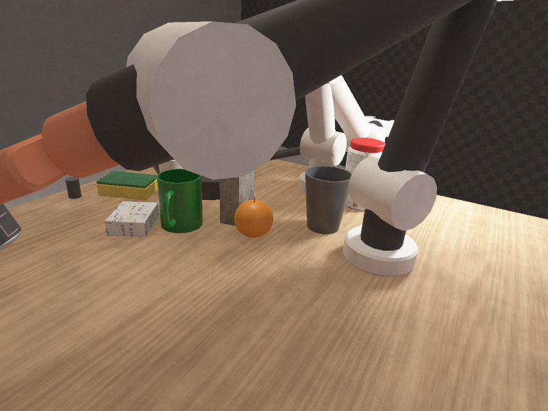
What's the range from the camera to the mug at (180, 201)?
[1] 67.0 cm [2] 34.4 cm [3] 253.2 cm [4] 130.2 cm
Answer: [1]
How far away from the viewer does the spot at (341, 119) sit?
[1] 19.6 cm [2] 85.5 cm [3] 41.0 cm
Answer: [2]
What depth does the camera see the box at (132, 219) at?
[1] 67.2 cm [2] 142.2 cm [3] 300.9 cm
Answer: [1]
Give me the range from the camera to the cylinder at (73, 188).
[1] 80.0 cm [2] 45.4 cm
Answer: [1]
